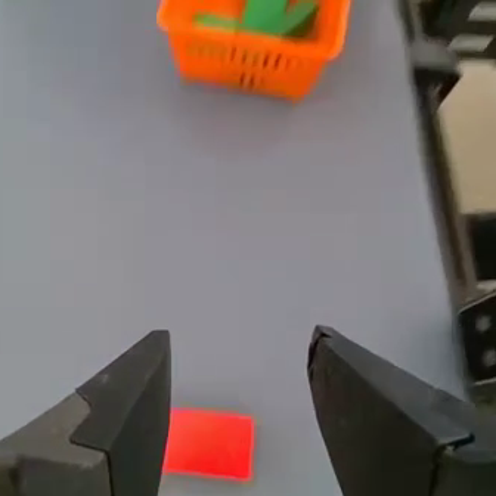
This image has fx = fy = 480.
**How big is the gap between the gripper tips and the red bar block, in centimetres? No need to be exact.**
The fingertips are 16 cm from the red bar block.

